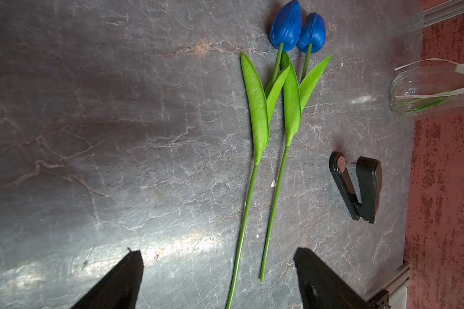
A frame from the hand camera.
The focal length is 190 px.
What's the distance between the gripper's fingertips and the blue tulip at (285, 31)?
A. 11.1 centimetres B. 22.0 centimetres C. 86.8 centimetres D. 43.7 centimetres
B
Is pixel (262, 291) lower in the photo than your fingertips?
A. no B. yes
B
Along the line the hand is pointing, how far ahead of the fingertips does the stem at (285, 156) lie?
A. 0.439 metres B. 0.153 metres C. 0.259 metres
B
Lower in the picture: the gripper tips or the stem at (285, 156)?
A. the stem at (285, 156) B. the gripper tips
B
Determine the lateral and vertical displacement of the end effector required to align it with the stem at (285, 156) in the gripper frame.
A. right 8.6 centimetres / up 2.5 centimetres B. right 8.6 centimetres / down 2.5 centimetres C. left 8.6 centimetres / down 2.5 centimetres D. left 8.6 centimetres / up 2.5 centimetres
B
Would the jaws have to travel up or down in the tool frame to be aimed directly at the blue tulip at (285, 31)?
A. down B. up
B
